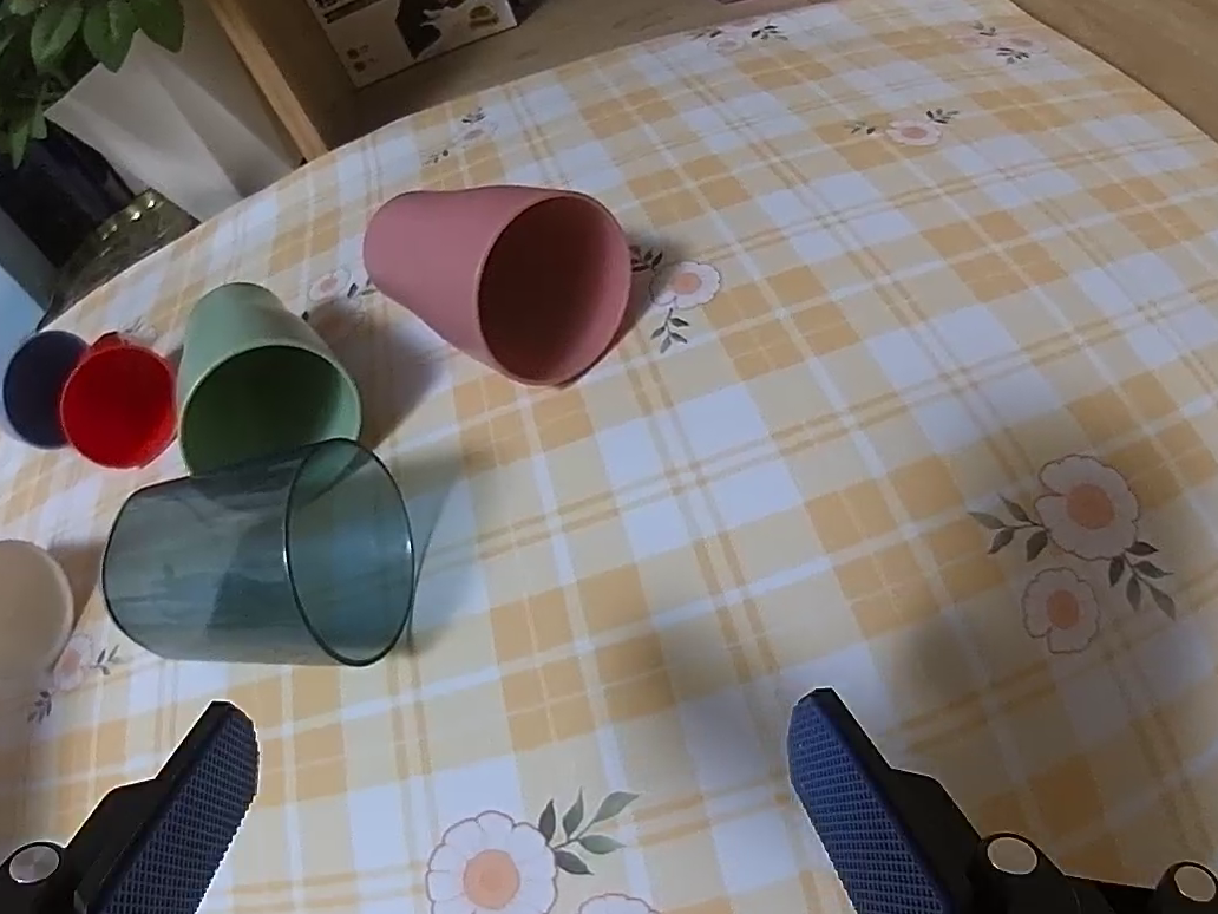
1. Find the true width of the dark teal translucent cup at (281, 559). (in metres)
Approximately 0.061 metres.
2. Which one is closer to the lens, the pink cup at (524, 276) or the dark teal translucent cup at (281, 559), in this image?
The dark teal translucent cup.
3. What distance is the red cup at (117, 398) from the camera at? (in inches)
Approximately 13.3 inches.
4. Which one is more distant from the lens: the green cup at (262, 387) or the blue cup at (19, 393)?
The blue cup.
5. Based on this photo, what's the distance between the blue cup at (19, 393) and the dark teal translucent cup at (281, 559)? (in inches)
Approximately 11.5 inches.
